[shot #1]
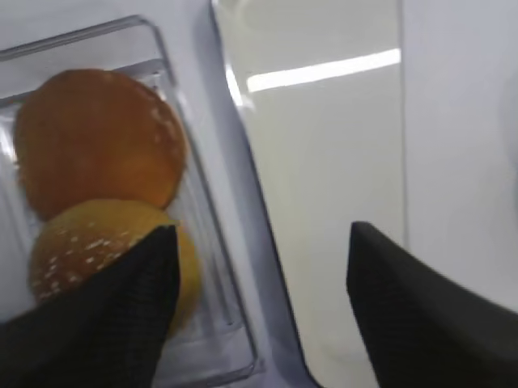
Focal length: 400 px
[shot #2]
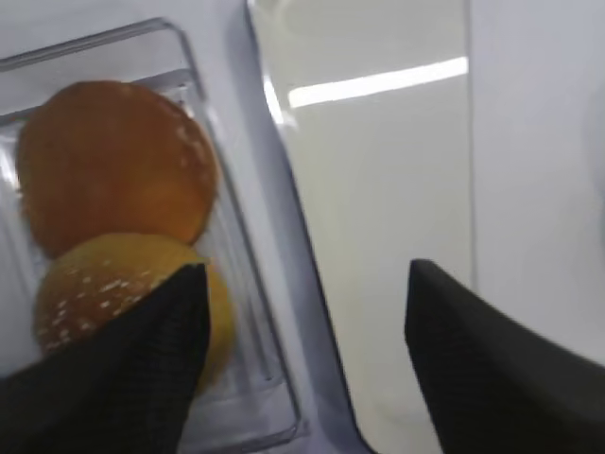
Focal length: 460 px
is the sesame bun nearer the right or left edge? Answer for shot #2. left
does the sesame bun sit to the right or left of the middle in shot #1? left
